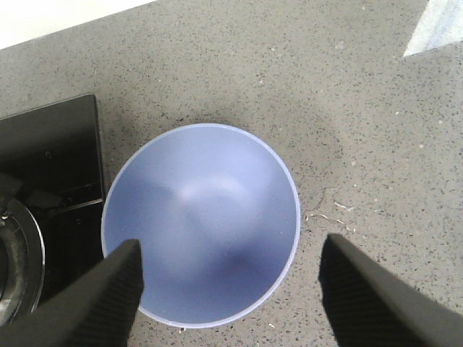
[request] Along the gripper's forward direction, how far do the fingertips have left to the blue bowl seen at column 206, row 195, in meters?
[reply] 0.206 meters
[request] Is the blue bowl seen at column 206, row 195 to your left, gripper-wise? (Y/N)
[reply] Y
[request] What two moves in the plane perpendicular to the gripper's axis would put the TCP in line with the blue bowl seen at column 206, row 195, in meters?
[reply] 0.024 meters to the left, 0.073 meters down
